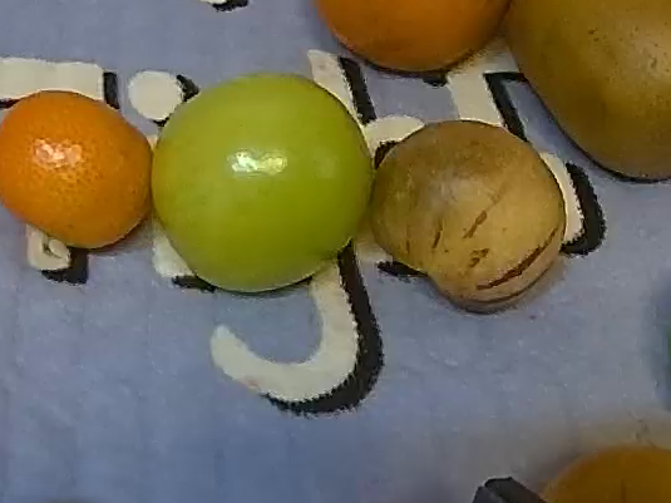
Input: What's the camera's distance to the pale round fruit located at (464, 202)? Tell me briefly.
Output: It's 19.7 cm away.
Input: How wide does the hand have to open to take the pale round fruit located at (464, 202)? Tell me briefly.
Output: I'd estimate 4.6 cm.
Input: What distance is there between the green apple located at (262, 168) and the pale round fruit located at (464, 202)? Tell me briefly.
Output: About 4.4 cm.
